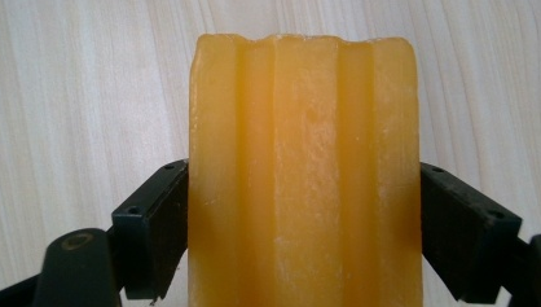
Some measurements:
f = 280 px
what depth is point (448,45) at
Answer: About 17.5 centimeters
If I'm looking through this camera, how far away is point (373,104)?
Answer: About 7.7 centimeters
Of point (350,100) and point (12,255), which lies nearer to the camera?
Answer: Point (350,100)
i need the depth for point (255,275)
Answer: About 7.6 centimeters
